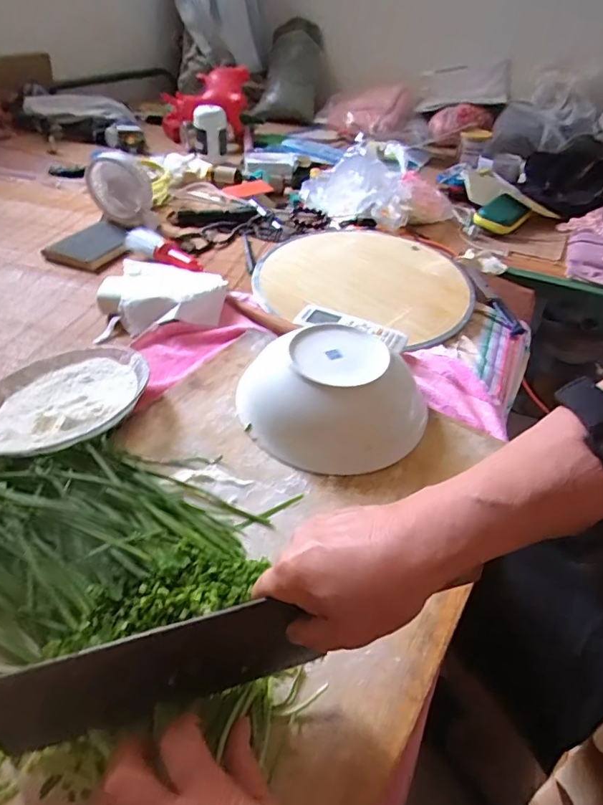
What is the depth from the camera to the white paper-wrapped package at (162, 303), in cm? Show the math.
Opposite edges: (97, 290), (221, 315)
Actual size across the line of sight ~ 17.9 cm
Size in pixels = sqrt((221 - 97)**2 + (315 - 290)**2) = 126 px
Focal length ~ 490 px
Depth = focal length * actual size / size in pixels = 490 * 17.9 / 126 = 69.6 cm
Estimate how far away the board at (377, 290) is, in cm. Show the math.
Opposite edges: (262, 258), (473, 311)
Actual size across the line of sight ~ 35.2 cm
Size in pixels = sqrt((473 - 262)**2 + (311 - 258)**2) = 218 px
Depth = focal length * actual size / size in pixels = 490 * 35.2 / 218 = 79.1 cm
